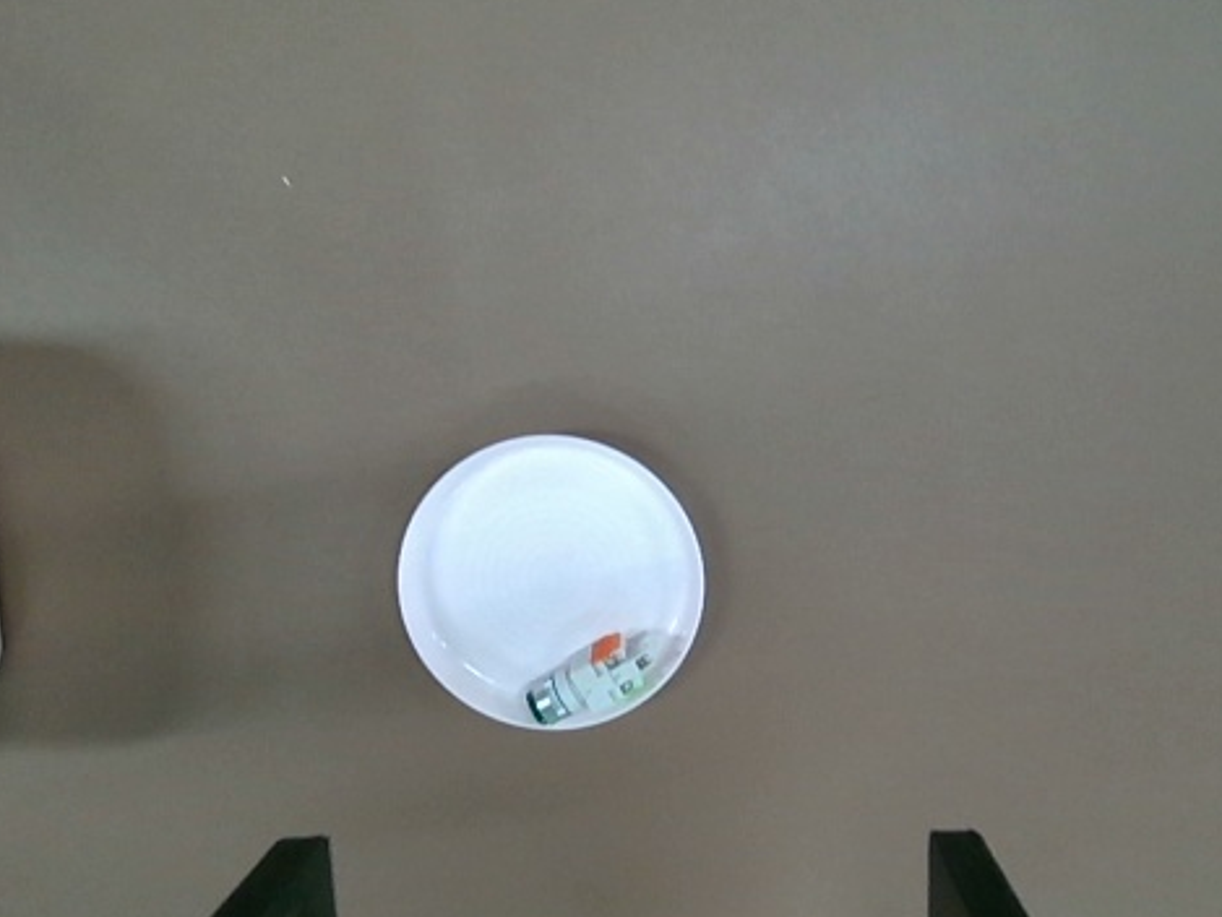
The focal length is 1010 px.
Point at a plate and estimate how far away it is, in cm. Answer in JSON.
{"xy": [551, 558], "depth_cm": 62.1}
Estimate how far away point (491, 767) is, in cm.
64.9
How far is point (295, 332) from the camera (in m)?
0.593
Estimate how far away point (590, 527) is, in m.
0.618
